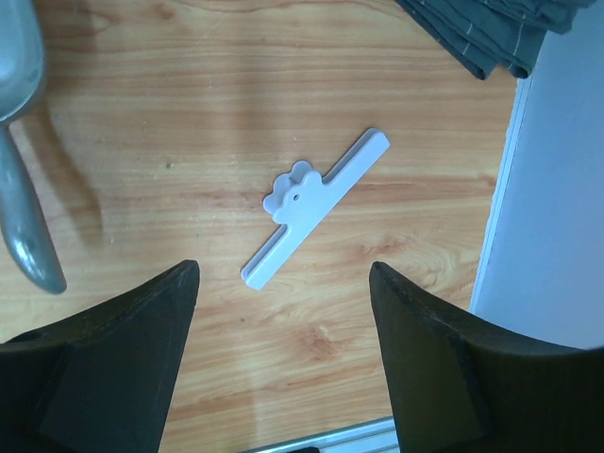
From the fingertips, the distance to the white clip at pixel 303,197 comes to 11.2 cm.
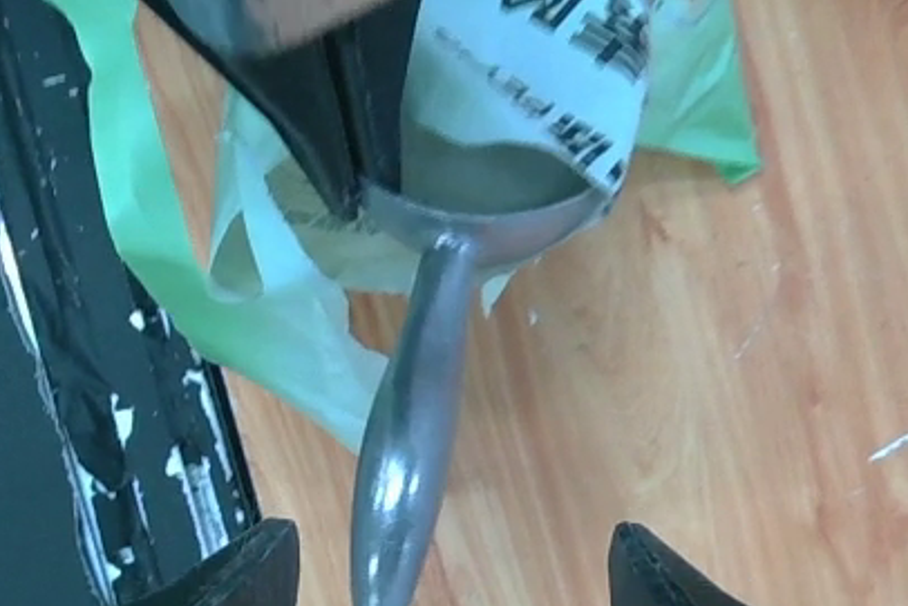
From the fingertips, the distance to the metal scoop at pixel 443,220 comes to 8.9 cm.
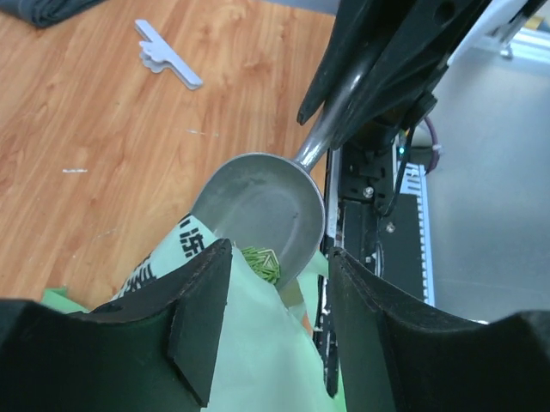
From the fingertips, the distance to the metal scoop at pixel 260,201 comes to 8.3 cm.
